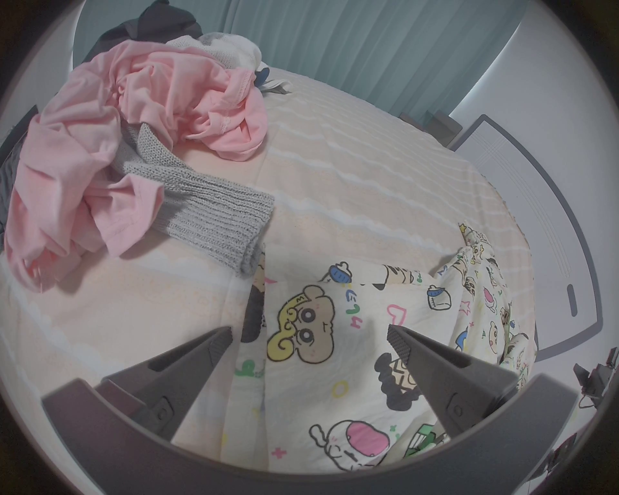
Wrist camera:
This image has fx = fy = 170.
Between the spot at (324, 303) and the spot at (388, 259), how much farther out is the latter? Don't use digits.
forty-eight millimetres

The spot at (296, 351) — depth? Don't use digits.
eighty-six millimetres

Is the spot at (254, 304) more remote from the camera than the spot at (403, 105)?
no

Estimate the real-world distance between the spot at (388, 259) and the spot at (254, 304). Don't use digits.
one hundred twenty-five millimetres

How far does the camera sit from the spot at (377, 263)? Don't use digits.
one hundred forty-three millimetres

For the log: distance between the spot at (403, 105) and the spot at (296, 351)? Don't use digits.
one thousand six hundred eighty-nine millimetres

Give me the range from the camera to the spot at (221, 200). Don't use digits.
one hundred four millimetres

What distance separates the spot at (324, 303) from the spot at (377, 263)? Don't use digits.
sixty-eight millimetres

